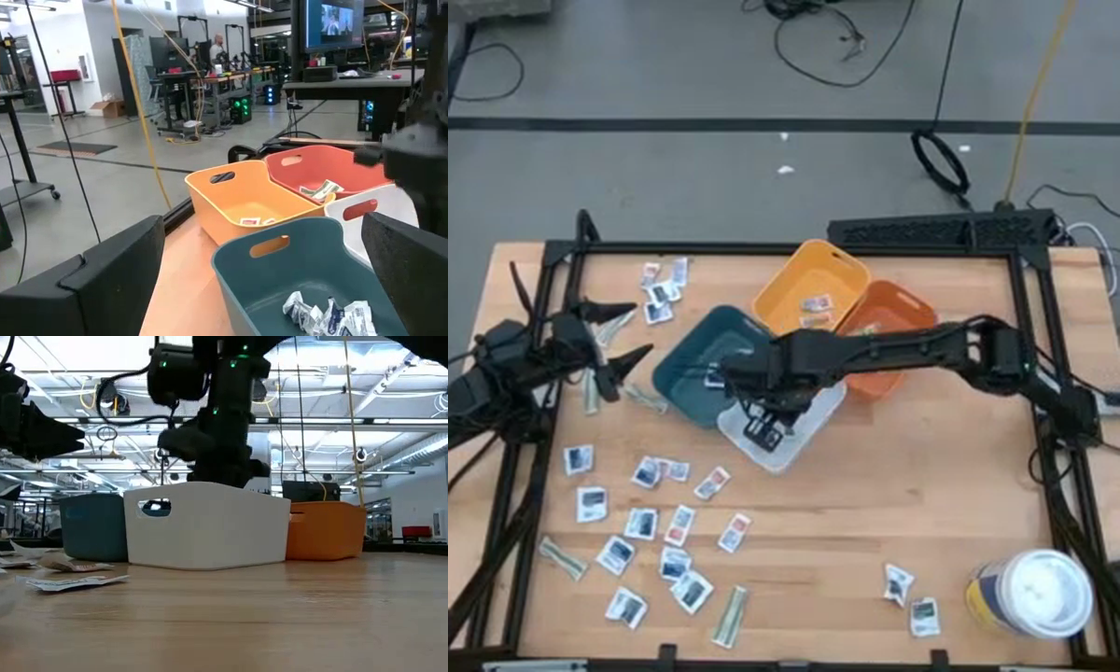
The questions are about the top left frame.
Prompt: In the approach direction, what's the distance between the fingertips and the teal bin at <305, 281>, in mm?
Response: Roughly 182 mm.

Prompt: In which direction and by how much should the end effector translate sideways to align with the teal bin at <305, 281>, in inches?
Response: Probably 2.8 in to the right.

